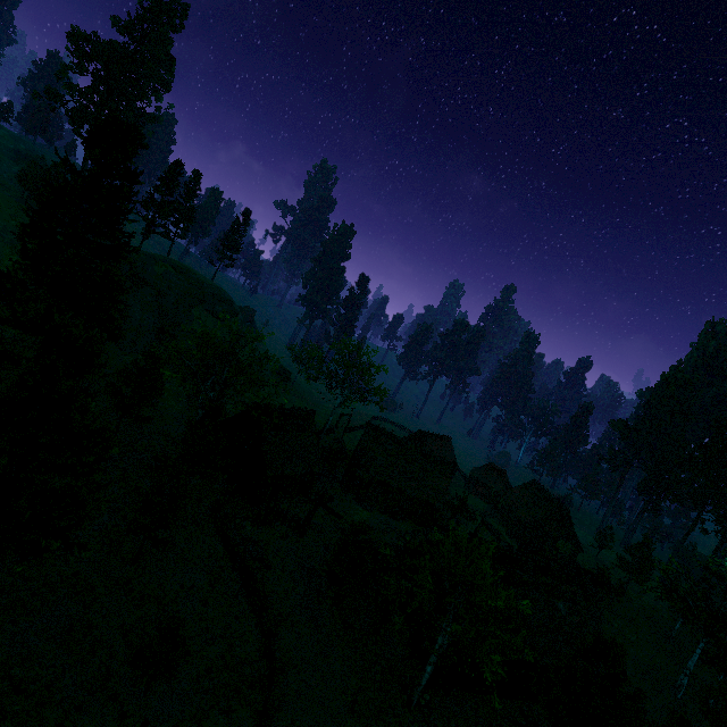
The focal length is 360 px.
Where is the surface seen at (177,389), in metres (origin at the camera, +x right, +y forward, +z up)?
(-24.46, 47.88, -3.37)

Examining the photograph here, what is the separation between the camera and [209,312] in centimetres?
6738

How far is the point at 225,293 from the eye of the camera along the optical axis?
71000 millimetres

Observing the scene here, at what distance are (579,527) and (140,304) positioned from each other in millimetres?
89973

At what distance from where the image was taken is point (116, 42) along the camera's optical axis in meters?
60.4

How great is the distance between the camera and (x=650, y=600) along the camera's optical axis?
172ft

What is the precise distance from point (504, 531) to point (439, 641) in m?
41.9

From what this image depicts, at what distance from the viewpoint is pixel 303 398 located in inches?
2896

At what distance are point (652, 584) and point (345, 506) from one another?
57.7m

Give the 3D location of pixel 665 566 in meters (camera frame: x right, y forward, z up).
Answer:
(30.21, 36.41, -20.31)

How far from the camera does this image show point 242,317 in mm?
79375

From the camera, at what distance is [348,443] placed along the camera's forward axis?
60438mm

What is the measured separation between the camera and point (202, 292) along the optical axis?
213ft

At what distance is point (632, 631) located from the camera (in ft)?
137

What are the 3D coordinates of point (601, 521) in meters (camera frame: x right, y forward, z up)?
(48.65, 74.31, -32.40)

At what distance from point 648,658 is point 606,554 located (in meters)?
32.1

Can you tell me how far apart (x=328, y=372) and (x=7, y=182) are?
75.7 m

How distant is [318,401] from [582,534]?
5918cm
